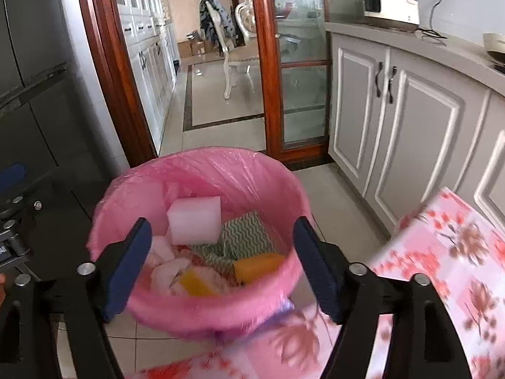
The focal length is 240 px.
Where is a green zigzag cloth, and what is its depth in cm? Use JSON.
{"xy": [246, 239], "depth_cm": 31.9}
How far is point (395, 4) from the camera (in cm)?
61.5
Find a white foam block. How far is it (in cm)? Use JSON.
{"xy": [195, 219], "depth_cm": 31.1}
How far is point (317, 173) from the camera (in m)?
1.257
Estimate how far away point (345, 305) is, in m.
0.061
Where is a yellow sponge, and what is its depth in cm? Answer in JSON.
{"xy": [257, 264], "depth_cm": 24.6}
